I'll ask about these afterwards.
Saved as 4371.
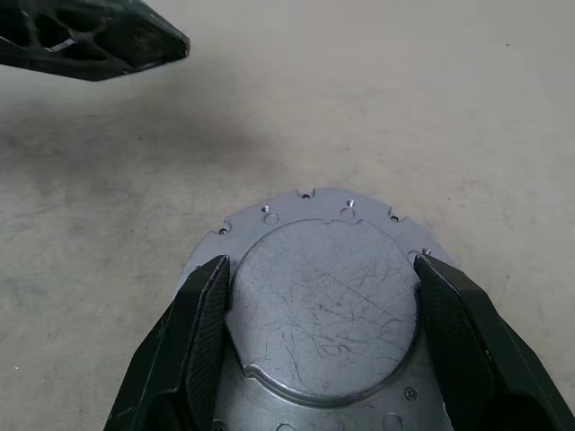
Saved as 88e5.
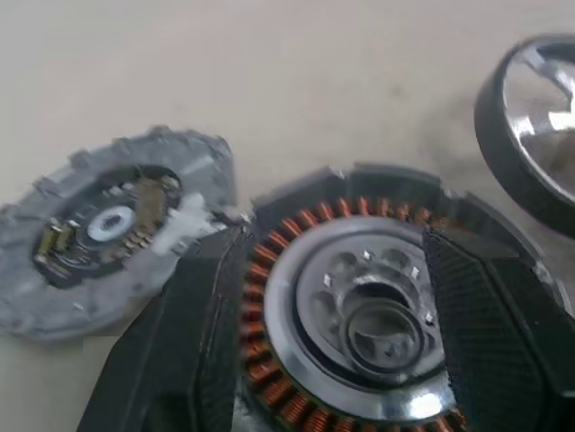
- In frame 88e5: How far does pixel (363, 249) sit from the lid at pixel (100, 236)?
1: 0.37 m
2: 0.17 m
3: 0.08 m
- 3: 0.08 m
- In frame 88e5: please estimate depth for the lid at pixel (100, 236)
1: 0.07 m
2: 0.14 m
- 2: 0.14 m
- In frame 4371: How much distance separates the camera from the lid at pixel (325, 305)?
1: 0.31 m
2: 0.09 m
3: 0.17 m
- 2: 0.09 m
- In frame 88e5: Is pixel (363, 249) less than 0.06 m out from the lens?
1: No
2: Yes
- 1: No
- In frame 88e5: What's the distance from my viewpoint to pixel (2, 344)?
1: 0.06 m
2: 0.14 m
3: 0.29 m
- 2: 0.14 m
